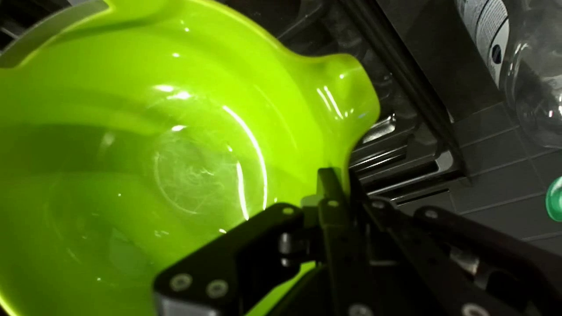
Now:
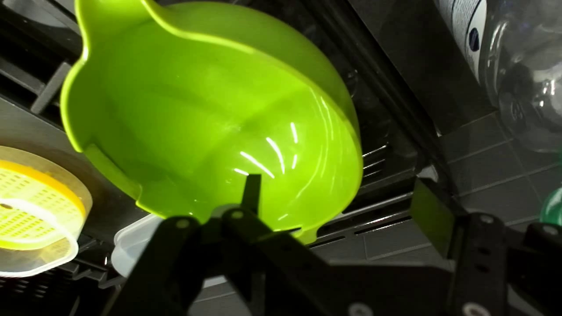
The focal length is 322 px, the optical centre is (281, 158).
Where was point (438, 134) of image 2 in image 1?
[451, 121]
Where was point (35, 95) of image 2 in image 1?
hidden
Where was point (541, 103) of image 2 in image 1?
[550, 113]
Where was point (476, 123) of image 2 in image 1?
[486, 112]
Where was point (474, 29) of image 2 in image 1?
[497, 45]
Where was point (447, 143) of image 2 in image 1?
[459, 129]
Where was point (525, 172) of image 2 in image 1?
[528, 156]
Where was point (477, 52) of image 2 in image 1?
[498, 65]
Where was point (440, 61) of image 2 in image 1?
[457, 57]
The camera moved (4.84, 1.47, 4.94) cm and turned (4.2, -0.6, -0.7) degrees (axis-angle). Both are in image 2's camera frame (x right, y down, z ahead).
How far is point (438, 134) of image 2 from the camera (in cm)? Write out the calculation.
Match in image 1: (451, 121)
Lens distortion: small
With the camera's turn undone = (451, 121) rotated by (-4.2, 0.6, 0.7) degrees = (455, 147)
Parallax in x = 455 - 438 = 17 px
Pixels from centre = 455 - 281 = 174 px
Depth = (focal length * move right - pixels from centre * move ahead) / parallax = (322 * 4.84 - 174 * 4.94) / 17 = (1558.48 - 859.56) / 17 = 698.92 / 17 = 41.1 cm
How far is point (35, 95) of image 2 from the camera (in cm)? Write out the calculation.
Match in image 1: hidden, so can't triangulate
Depth: about 31.6 cm
